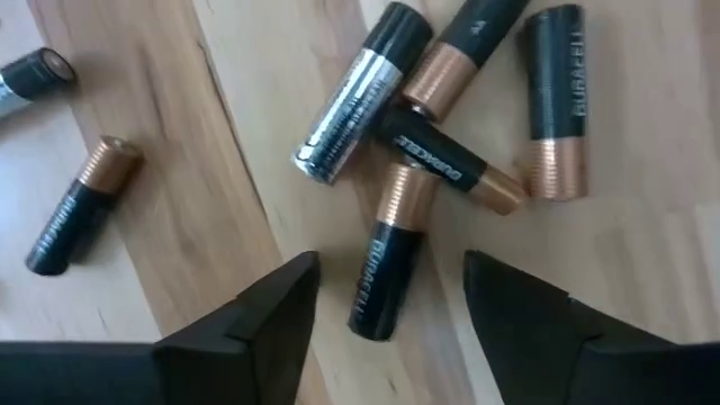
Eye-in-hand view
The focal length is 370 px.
(1) Taking depth into account, what's the distance between pixel (43, 251) and pixel (375, 344)? Use inches.
Solution: 3.9
(2) How far does pixel (43, 251) lie from the point of view of this shot? Use inches.
Solution: 4.0
(3) I want to know how far pixel (375, 344) is from the camera. Use inches.
Solution: 4.4
(4) Can you tell how far pixel (240, 245) is from the camera? Use inches.
Solution: 4.2
(5) Distance from pixel (240, 245) to pixel (486, 66)? Use inches.
Solution: 3.4
(6) What's the camera depth reading for pixel (599, 137)? Use inches.
Solution: 4.1
